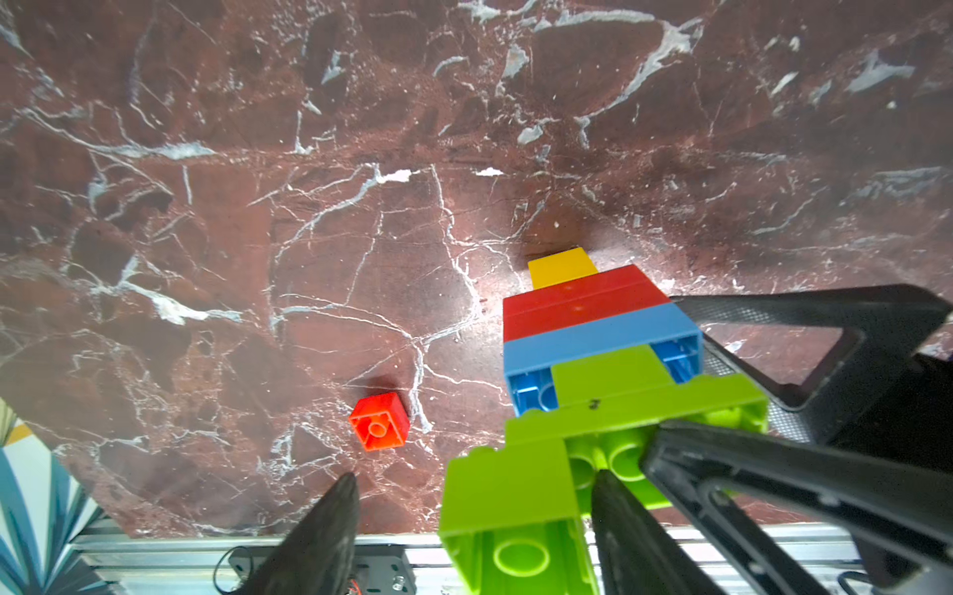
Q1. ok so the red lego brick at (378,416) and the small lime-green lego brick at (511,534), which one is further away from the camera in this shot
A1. red lego brick

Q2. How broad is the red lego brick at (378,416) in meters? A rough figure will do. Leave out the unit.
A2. 0.04

